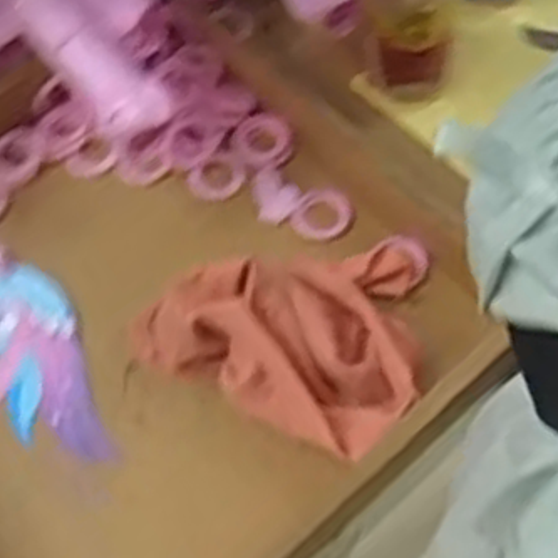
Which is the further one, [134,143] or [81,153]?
[81,153]

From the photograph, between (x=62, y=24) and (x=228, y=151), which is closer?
(x=62, y=24)

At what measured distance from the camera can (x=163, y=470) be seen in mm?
681

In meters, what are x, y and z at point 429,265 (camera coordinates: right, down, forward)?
(0.097, -0.009, 0.720)

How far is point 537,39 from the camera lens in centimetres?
80.9

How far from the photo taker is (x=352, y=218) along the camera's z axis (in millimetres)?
747

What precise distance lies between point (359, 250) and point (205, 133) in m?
0.14

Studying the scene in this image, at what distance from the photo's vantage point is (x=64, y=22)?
70.0cm

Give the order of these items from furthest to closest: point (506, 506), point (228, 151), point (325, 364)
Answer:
point (228, 151) → point (325, 364) → point (506, 506)

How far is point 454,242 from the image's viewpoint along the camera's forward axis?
0.70m

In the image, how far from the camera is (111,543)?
2.152 feet

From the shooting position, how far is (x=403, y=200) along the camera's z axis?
2.318 feet

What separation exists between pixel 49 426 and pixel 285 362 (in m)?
0.15

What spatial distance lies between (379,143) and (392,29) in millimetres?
75

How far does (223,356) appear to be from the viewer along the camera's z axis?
2.246ft

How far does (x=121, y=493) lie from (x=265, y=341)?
0.12 m

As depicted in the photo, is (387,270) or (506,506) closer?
(506,506)

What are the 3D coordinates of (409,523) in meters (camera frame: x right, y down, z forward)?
(0.075, 0.140, 0.656)

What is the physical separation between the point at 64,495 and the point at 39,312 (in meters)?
0.12

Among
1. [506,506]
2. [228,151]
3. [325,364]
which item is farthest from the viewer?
[228,151]

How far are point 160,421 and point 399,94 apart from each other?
0.28 metres

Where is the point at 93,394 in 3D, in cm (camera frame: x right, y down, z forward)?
(-11.6, 7.1, 70.9)

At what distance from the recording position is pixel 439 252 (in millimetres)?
709
